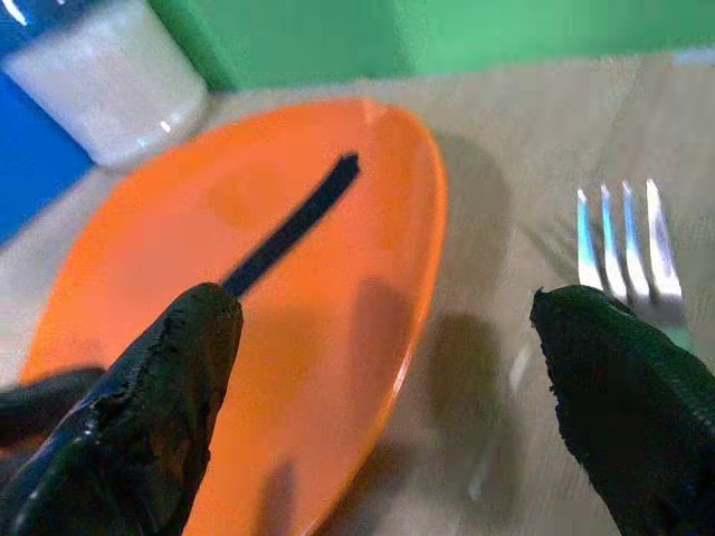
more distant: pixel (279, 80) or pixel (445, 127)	Pixel (279, 80).
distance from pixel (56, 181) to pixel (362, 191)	33 centimetres.
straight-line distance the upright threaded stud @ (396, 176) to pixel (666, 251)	No upright threaded stud in this image.
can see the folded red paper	No.
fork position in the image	(622, 260)
